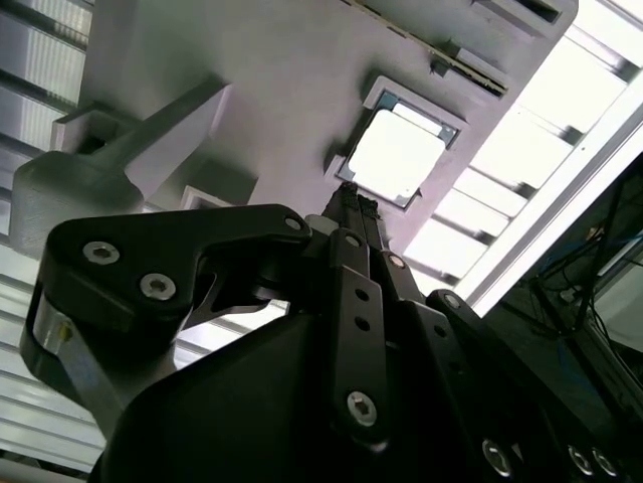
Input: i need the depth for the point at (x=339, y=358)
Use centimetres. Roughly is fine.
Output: 7cm
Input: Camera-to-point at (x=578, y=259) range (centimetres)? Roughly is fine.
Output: 114cm
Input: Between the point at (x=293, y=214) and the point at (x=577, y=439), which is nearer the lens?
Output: the point at (x=577, y=439)
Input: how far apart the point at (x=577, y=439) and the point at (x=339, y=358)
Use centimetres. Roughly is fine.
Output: 5cm
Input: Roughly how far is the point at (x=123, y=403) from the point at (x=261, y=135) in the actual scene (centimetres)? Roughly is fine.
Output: 19cm
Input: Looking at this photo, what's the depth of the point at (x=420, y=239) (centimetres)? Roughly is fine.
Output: 27cm
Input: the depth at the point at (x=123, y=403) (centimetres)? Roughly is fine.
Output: 6cm
